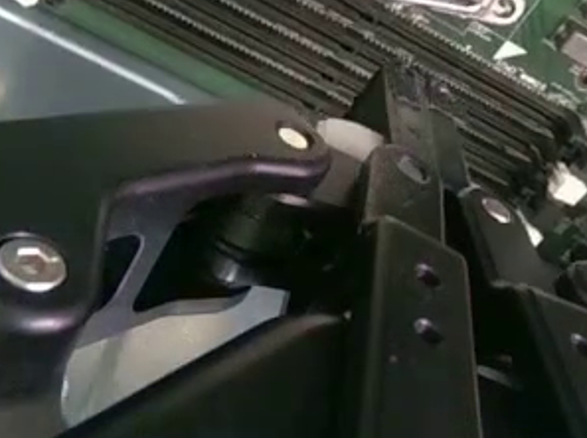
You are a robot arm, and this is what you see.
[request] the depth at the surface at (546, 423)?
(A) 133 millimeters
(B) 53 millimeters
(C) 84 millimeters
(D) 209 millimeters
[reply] (C) 84 millimeters
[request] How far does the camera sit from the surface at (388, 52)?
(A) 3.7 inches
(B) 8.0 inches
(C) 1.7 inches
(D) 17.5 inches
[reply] (B) 8.0 inches
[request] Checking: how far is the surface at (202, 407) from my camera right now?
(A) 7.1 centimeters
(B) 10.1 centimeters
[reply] (A) 7.1 centimeters
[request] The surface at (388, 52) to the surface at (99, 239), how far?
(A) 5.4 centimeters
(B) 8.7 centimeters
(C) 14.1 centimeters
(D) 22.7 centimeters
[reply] (C) 14.1 centimeters
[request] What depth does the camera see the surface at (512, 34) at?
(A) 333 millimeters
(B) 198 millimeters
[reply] (B) 198 millimeters
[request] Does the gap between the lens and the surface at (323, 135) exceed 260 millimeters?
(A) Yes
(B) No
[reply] (B) No
